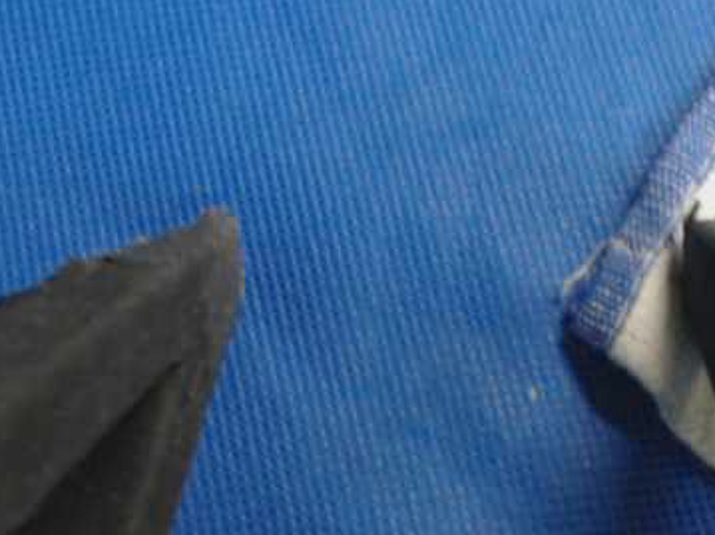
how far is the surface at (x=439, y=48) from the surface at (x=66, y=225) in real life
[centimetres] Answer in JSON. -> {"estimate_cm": 5.4}
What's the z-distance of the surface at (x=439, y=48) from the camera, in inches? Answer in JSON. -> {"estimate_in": 6.7}
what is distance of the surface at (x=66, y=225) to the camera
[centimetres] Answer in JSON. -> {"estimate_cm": 16.4}
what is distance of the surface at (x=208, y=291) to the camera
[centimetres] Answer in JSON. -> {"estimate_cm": 14.9}
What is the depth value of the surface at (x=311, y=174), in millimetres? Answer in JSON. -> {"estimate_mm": 165}
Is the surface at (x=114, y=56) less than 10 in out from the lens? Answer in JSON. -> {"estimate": true}
